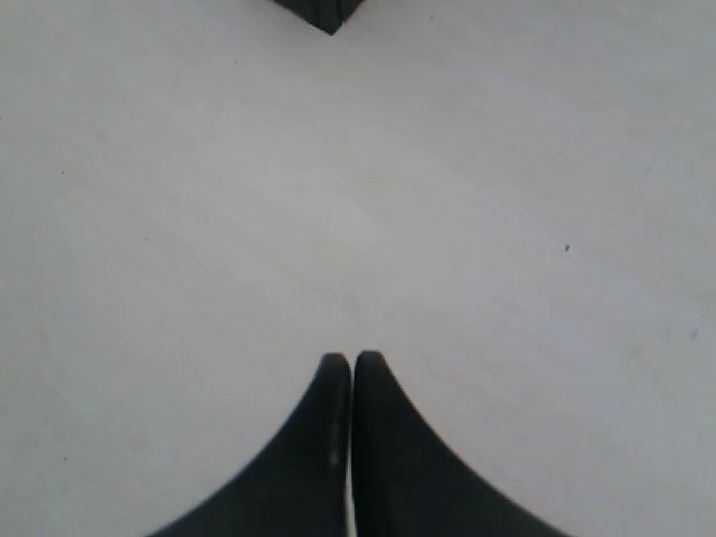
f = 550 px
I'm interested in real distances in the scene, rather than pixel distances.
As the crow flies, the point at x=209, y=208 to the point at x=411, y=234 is 0.131 meters.
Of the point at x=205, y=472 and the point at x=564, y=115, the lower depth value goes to the point at x=205, y=472.
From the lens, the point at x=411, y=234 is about 0.336 meters away.
